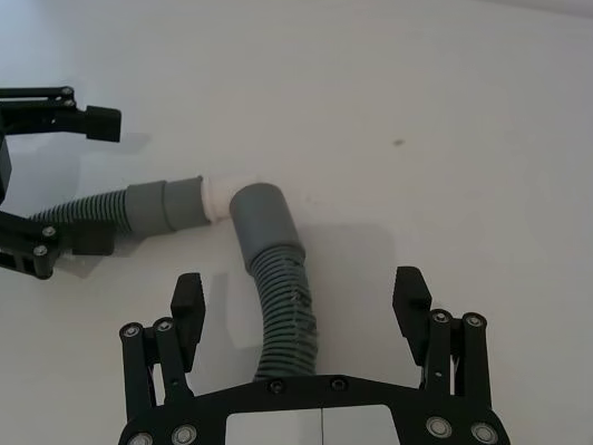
How far off is the spot at (584, 340) from whoever took this picture? approx. 16.4 cm
what is distance between the spot at (124, 40) and the spot at (584, 340) approx. 33.5 cm
Camera distance of the spot at (123, 293)? approx. 20.1 cm
I need the actual distance from the spot at (329, 298) to the spot at (346, 143), not the on-screen one. approx. 8.9 cm
The spot at (377, 103) from the spot at (119, 352), distance? approx. 18.4 cm
Let me know the depth of the spot at (119, 352). approx. 18.5 cm
What's the depth to the spot at (377, 103)? approx. 24.9 cm
Of the two, the spot at (329, 298) and the spot at (346, 143), which is closest to the camera? the spot at (329, 298)
